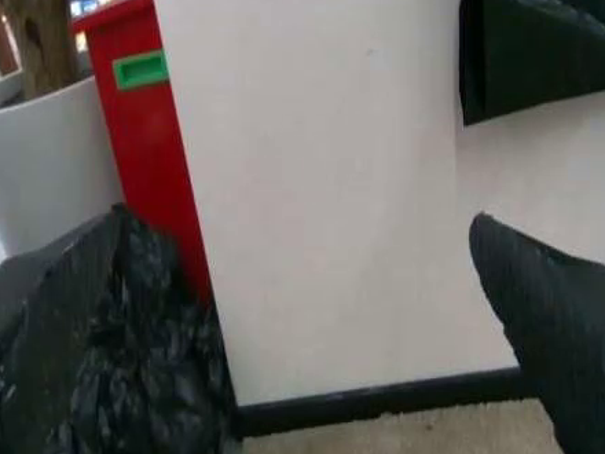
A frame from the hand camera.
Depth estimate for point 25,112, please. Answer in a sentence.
The depth of point 25,112 is 75.3 cm.
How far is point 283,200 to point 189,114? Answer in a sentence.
In the real scene, point 283,200 and point 189,114 are separated by 16.8 cm, point to point.
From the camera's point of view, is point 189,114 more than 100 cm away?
nope
